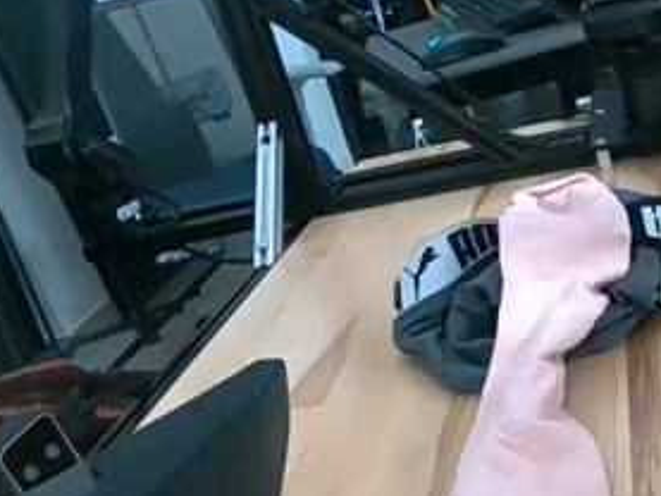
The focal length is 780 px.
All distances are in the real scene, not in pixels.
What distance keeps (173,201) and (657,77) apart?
568 mm

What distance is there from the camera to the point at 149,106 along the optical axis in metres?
2.707

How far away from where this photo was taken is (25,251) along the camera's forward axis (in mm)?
2403

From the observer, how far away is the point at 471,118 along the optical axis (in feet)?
2.542

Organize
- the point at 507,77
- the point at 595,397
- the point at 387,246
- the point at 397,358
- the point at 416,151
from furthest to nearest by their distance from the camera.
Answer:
the point at 507,77, the point at 416,151, the point at 387,246, the point at 397,358, the point at 595,397

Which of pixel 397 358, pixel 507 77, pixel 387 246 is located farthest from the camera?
pixel 507 77

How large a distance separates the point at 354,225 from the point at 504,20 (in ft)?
1.795

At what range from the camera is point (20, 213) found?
2376 millimetres

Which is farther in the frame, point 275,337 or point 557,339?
point 275,337

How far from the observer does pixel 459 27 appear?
1.160 meters

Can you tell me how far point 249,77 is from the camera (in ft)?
2.633

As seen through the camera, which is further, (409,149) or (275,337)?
(409,149)

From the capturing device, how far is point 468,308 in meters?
0.457

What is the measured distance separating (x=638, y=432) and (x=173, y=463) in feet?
1.070

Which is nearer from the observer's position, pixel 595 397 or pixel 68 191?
pixel 595 397

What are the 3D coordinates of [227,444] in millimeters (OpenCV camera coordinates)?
(-11, 21, 86)

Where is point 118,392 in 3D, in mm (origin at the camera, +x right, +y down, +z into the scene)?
(-162, 113, 638)

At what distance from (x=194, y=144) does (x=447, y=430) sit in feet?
8.402

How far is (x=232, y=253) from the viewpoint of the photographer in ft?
2.755

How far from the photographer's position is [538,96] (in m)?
1.077

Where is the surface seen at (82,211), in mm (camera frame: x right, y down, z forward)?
(-271, -41, 920)

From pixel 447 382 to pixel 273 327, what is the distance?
20.3 centimetres

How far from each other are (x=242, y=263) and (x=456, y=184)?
0.228 m
